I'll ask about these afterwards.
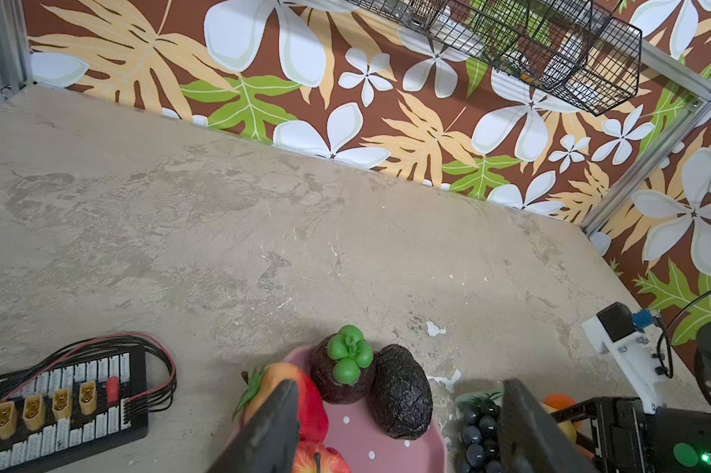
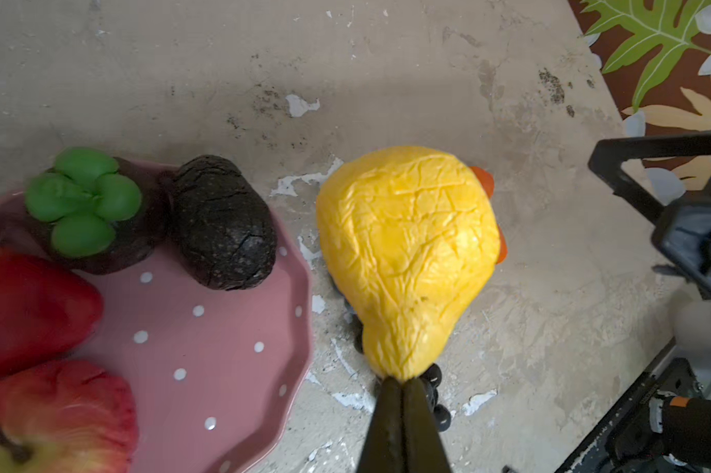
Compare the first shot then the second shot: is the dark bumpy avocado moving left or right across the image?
left

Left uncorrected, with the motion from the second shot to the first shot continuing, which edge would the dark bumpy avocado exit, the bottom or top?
bottom

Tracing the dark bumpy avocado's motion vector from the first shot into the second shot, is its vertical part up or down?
up

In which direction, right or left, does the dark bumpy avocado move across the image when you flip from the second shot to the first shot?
right

